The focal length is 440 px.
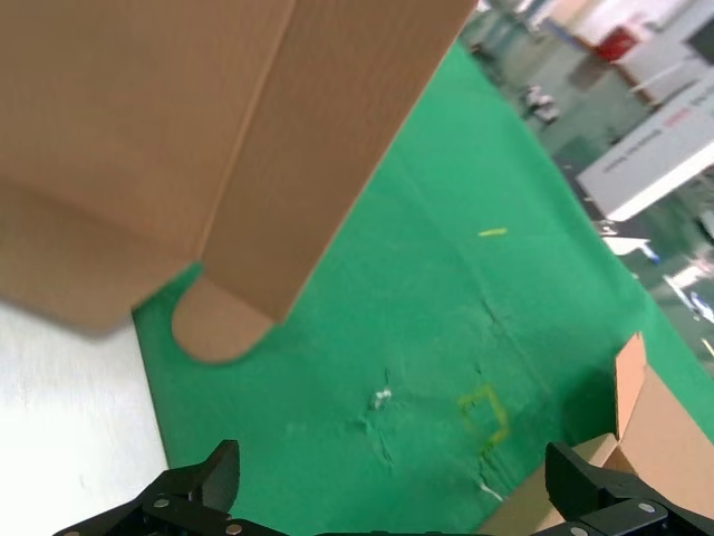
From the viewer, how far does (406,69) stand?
0.456 ft

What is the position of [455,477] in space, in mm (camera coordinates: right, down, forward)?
(55, 118, 249)

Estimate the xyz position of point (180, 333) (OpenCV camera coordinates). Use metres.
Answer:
(-0.087, 0.030, 0.211)

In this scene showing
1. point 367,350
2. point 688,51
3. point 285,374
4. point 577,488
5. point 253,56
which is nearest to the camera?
point 577,488

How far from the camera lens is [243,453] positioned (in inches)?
7.78

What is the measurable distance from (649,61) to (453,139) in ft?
20.30

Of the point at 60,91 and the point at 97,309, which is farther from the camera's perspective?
the point at 97,309

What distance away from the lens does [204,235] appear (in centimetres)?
20.7

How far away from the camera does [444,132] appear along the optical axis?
1.690 ft

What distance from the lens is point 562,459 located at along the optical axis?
13.1 cm

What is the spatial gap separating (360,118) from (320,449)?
0.516ft

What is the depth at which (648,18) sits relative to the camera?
16.574 ft

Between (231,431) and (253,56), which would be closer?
(253,56)

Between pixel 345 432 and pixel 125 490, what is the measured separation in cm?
10.4

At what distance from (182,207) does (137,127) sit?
0.04 metres

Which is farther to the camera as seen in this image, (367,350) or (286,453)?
(367,350)

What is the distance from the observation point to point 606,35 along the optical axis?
521.9 cm

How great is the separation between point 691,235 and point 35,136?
4510 millimetres

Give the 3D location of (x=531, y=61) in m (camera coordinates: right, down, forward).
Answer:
(1.506, -1.824, 3.790)

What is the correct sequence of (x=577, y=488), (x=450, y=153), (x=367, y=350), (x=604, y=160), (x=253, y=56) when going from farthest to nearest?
(x=604, y=160) > (x=450, y=153) > (x=367, y=350) > (x=253, y=56) > (x=577, y=488)

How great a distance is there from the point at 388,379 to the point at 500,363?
10.8 centimetres

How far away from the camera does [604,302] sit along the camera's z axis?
47.3cm

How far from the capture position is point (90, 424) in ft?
0.57
